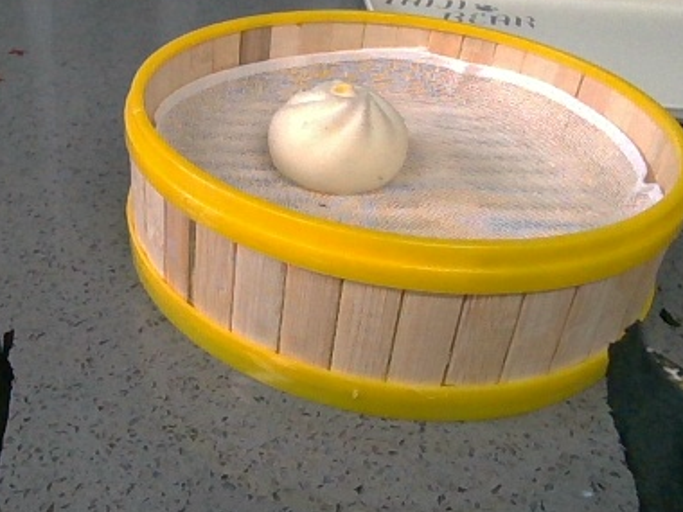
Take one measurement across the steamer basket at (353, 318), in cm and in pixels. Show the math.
Physical size ≈ 17.7 cm
Edge pixels: (131, 171), (660, 259)
Apparent size = sqrt((660 - 131)^2 + (259 - 171)^2) = 536 px
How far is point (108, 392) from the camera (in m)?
0.237
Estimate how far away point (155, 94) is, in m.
0.313
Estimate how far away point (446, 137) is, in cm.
34.8
